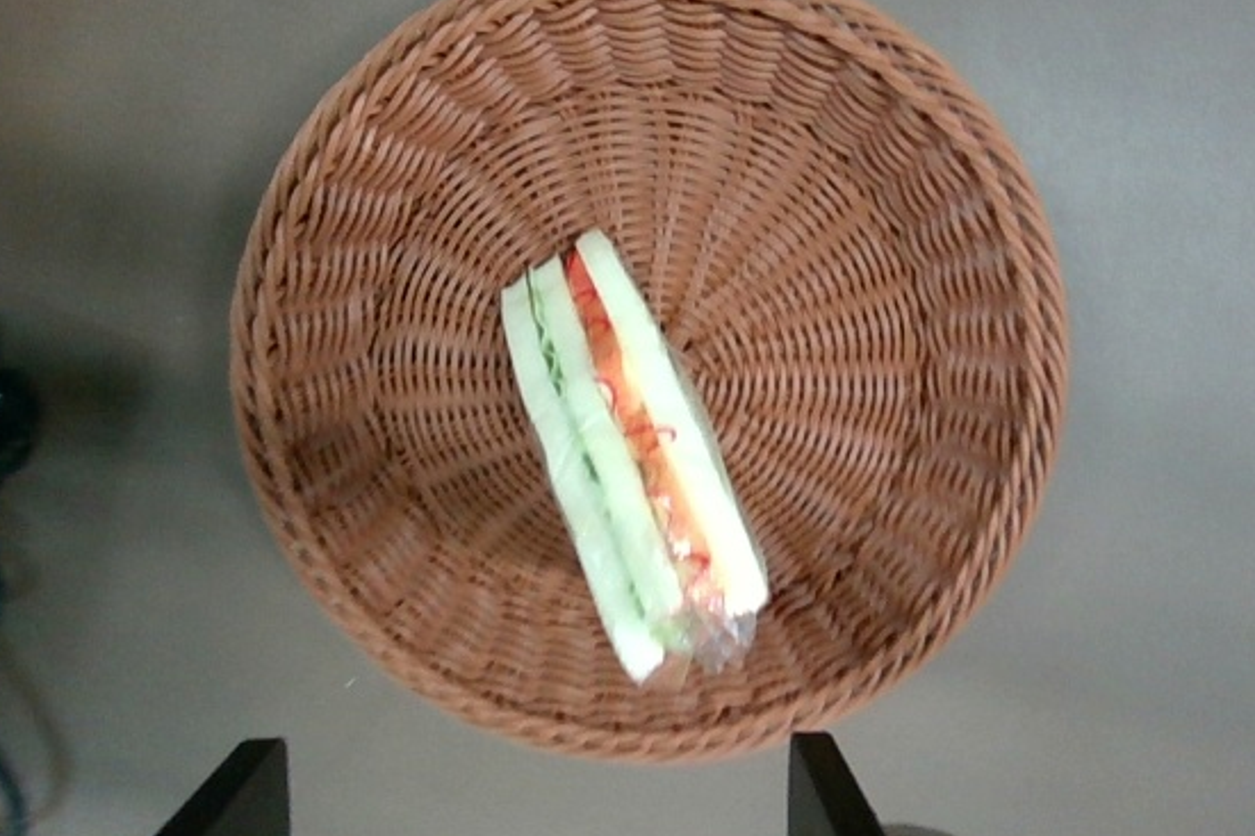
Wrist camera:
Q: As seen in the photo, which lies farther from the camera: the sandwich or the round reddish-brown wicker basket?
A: The more distant is the round reddish-brown wicker basket.
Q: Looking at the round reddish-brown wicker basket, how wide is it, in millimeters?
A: I'd estimate 289mm.
